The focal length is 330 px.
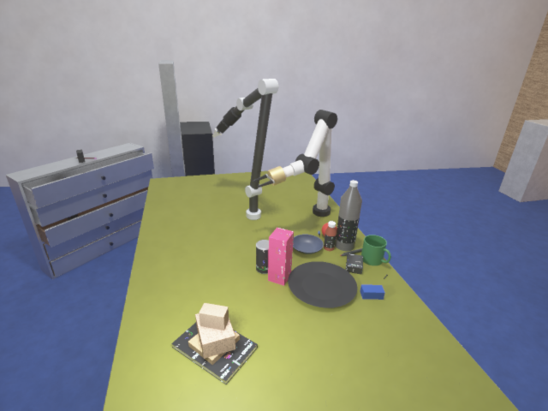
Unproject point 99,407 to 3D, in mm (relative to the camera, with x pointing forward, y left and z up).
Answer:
(1513, 787, -911)

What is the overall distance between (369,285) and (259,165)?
27.74 inches

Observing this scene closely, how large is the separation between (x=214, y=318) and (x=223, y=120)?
1072mm

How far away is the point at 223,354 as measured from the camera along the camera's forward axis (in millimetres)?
960

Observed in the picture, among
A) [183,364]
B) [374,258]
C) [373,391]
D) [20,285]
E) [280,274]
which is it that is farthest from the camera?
[20,285]

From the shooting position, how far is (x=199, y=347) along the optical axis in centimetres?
96.0

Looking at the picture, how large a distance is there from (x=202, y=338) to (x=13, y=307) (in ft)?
5.87

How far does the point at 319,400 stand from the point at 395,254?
1.93 meters

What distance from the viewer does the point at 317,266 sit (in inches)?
52.82

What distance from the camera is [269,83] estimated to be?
130.6 cm

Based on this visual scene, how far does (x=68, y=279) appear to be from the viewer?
226.1cm

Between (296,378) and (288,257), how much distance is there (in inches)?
16.66

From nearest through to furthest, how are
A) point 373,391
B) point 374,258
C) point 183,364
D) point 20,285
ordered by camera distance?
point 373,391 < point 183,364 < point 374,258 < point 20,285

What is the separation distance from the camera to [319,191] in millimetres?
1686

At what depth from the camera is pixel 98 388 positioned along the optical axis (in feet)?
5.22

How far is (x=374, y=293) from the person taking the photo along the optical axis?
1.19 meters

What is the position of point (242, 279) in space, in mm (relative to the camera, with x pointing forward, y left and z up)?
(1280, 119, -283)

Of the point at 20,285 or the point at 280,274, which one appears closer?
the point at 280,274

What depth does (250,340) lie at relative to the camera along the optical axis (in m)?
1.01

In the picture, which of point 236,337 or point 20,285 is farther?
point 20,285

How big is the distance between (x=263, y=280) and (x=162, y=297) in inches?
14.52

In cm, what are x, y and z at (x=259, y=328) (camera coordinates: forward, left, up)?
(107.4, 4.8, -39.4)
